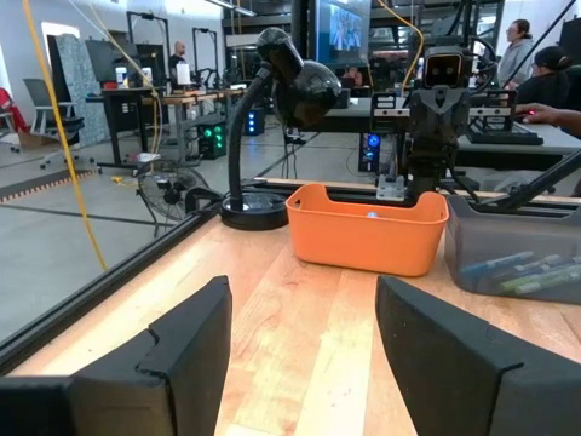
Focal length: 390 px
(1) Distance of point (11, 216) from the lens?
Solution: ~3.14m
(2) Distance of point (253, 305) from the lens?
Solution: ~0.43m
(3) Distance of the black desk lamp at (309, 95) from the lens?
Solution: ~0.68m
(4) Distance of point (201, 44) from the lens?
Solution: ~5.08m
